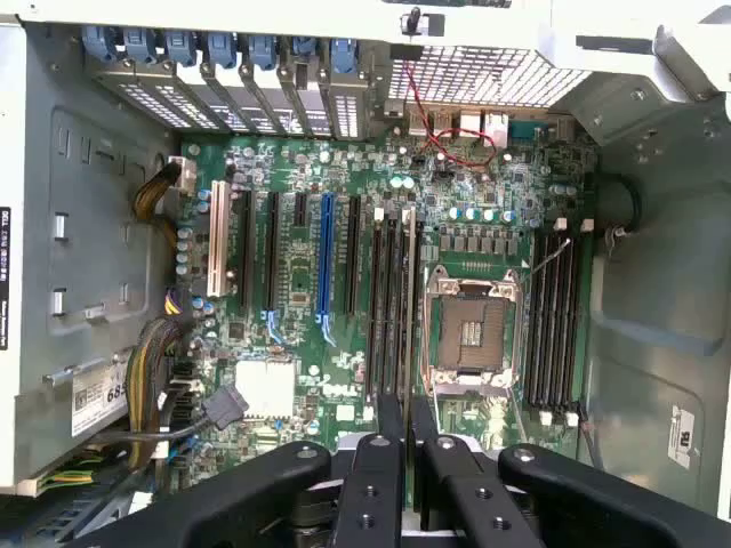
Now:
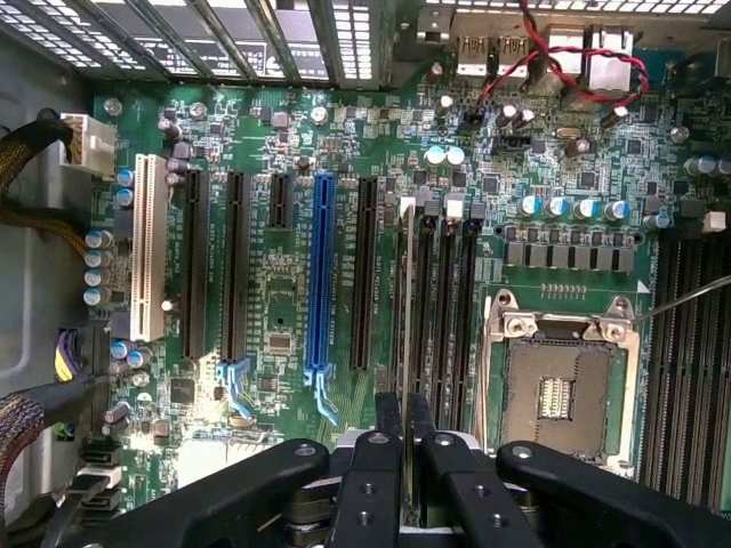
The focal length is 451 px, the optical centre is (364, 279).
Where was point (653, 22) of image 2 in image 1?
[518, 110]
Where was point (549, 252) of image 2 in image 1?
[466, 242]
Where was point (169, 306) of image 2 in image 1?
[231, 275]
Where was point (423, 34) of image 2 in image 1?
[387, 113]
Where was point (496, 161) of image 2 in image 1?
[434, 186]
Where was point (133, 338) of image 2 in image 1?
[208, 294]
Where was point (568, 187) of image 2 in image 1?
[478, 202]
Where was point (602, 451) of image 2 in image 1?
[501, 366]
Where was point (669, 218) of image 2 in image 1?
[540, 221]
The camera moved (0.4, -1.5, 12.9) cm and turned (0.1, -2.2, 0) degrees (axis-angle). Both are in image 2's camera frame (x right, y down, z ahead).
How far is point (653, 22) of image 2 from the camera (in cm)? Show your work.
Same point in image 1: (518, 110)
Lens distortion: small
Without the rotation = (518, 110) rotated by (-0.1, 2.2, 0) degrees = (537, 109)
Shift in x = 537 − 653 = -116 px
Pixels from centre = 537 − 364 = 173 px
Depth = (focal length × move right − pixels from centre × move ahead) ÷ shift = (451 × 0.4 − 173 × 12.9) ÷ (-116) = (180.4 − 2231.7) ÷ (-116) = -2051.3 ÷ (-116) = 17.7 cm
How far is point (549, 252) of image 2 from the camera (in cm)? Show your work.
Same point in image 1: (466, 242)
Lens distortion: small
Without the rotation = (466, 242) rotated by (-0.1, 2.2, 0) degrees = (484, 242)
Shift in x = 484 − 549 = -65 px
Pixels from centre = 484 − 364 = 120 px
Depth = (focal length × move right − pixels from centre × move ahead) ÷ shift = (451 × 0.4 − 120 × 12.9) ÷ (-65) = (180.4 − 1548) ÷ (-65) = -1367.6 ÷ (-65) = 21.0 cm
